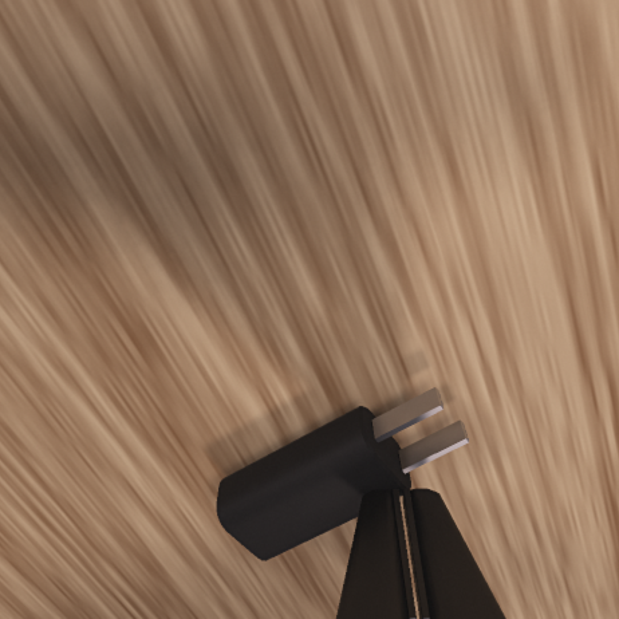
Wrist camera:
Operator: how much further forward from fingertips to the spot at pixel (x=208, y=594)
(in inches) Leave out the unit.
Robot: 0.6
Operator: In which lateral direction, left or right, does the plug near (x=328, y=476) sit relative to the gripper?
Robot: left
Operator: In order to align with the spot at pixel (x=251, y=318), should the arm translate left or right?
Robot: left
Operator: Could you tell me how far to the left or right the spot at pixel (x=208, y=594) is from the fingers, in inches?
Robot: 2.1 left
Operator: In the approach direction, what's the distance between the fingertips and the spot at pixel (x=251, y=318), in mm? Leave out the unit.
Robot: 15
